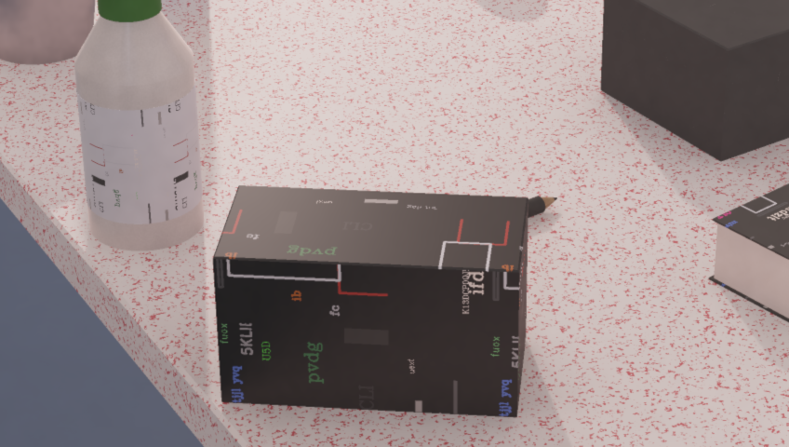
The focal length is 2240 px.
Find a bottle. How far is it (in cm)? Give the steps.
Location: (139, 128)
Endpoints: (80, 128), (197, 120)
Size in pixels = √((197 − 80)² + (128 − 120)²) = 117 px
True size ≈ 5.6 cm
Distance = focal length × true size / size in pixels = 2240 × 5.6 / 117 = 107.2 cm
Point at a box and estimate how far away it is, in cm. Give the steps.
Location: (372, 300)
Endpoints: (215, 294), (526, 307)
Size in pixels = √((526 − 215)² + (307 − 294)²) = 311 px
True size ≈ 13.2 cm
Distance = focal length × true size / size in pixels = 2240 × 13.2 / 311 = 95.1 cm
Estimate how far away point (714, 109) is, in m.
1.15
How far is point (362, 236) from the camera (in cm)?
94.7
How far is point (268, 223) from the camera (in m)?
0.96
